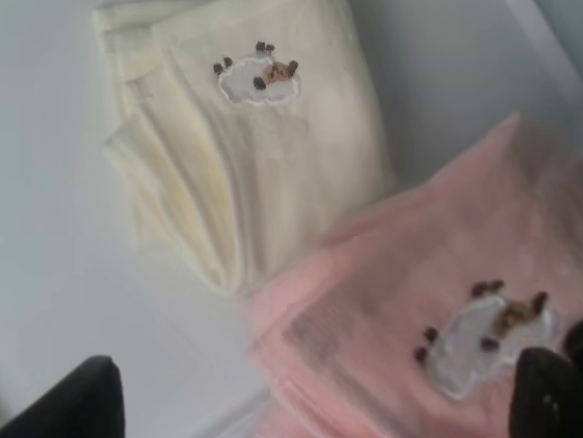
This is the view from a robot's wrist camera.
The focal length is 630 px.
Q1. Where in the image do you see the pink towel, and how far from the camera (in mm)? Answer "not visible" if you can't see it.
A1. 442,312, 274 millimeters

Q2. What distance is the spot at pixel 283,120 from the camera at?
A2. approximately 322 millimeters

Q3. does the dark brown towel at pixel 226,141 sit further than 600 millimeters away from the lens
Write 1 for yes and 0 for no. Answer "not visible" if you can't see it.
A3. not visible

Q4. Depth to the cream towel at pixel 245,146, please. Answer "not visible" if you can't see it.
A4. approximately 317 millimeters

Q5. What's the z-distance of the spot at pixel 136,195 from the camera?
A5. approximately 335 millimeters

